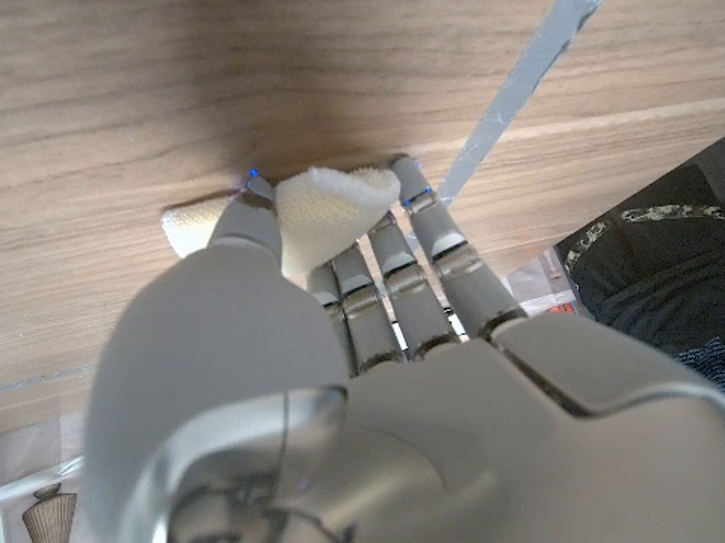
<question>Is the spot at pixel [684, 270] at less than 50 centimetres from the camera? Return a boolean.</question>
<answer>False</answer>
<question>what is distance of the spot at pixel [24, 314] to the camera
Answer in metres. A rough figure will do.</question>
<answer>Approximately 0.18 metres</answer>
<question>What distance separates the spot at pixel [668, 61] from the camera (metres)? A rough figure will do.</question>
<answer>Approximately 0.16 metres</answer>
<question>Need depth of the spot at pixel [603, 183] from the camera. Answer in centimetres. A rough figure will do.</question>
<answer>Approximately 28 centimetres</answer>
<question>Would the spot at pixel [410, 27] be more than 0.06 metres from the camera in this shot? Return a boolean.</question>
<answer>True</answer>
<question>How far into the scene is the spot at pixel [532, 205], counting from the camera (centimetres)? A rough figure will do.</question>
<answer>Approximately 27 centimetres</answer>
